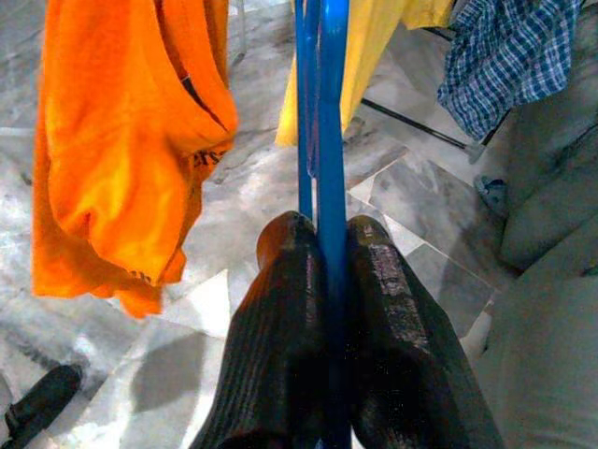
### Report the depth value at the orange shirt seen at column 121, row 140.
approx. 232 millimeters

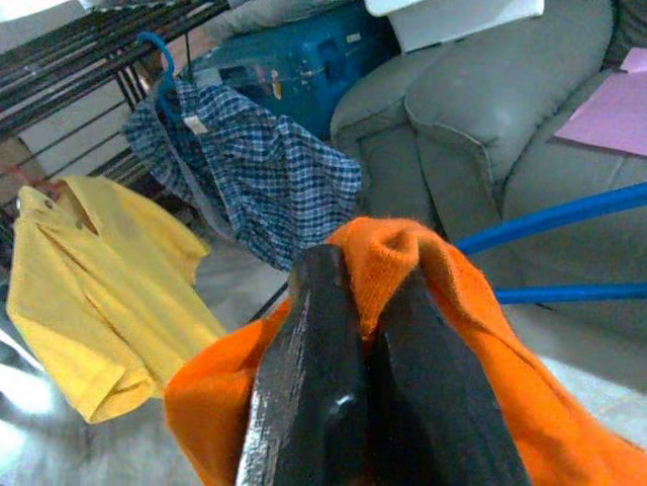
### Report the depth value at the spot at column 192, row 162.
approx. 694 millimeters

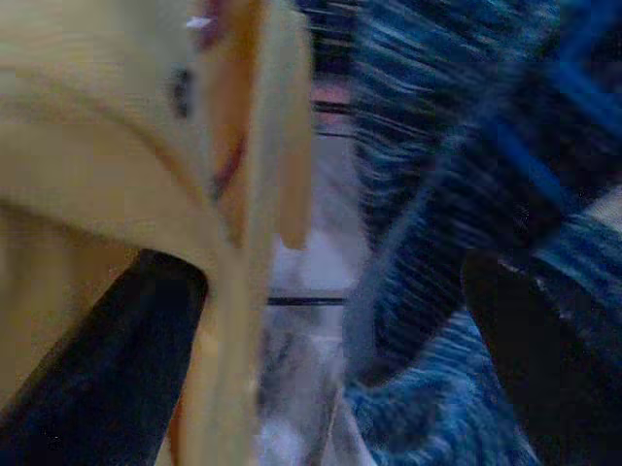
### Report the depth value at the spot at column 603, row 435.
approx. 60 millimeters

